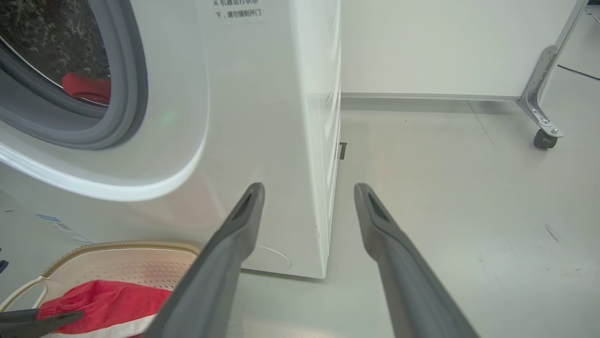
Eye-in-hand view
### The surface at x=414, y=155 — depth? (in centimetres) A rough figure will do.
63

### Tell me how far into the scene the surface at x=425, y=172 sits, measured from the camera. (in centimetres) A rough figure will do.
58

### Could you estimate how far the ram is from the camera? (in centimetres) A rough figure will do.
not visible

### Find the castor. Give the pixel, then the depth in centimetres.
x=543, y=136, 58 centimeters

